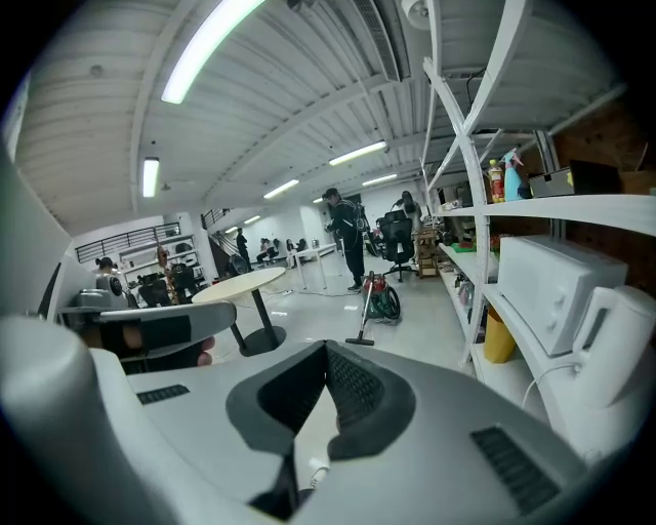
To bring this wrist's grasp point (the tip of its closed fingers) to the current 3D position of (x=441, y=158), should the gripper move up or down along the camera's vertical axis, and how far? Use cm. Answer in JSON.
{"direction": "up", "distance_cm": 169.3}

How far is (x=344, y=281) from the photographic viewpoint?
10.160ft

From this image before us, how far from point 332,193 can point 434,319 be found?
6.699 ft

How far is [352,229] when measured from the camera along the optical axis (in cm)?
225.4

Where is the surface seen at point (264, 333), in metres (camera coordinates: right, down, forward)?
(-0.758, 0.840, 1.793)

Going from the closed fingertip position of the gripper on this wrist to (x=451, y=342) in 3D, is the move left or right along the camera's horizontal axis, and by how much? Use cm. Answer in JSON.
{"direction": "right", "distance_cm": 105.9}

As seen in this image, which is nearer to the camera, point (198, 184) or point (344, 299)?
point (344, 299)

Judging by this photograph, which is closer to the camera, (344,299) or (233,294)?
(233,294)

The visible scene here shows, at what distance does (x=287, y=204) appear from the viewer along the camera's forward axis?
211.69 inches

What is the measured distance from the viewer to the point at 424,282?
2.18 metres

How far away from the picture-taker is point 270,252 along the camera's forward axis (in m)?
5.83

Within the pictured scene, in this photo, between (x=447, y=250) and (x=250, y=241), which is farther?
(x=250, y=241)

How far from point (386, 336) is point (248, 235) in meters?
6.36

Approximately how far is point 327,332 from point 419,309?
108.5cm

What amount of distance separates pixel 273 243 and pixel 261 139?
413.2 cm

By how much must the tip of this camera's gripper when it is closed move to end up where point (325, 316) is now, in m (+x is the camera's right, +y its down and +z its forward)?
(0.004, 0.590, 1.854)

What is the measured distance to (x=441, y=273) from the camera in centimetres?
196.2

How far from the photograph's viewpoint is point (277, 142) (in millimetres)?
2073

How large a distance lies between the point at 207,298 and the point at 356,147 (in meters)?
3.96

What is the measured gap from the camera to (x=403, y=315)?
1.58m

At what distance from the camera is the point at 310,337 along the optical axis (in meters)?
1.59

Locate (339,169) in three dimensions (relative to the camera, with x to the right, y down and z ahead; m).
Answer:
(0.430, -2.958, 4.304)

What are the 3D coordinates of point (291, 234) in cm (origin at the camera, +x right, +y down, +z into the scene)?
(-125.9, -119.3, 562.3)

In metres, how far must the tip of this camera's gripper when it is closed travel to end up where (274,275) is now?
1.43

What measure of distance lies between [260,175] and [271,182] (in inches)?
23.12

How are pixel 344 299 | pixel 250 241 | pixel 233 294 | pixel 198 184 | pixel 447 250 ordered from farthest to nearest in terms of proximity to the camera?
pixel 250 241 → pixel 198 184 → pixel 344 299 → pixel 447 250 → pixel 233 294

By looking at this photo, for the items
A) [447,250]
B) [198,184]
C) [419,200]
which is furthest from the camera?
[419,200]
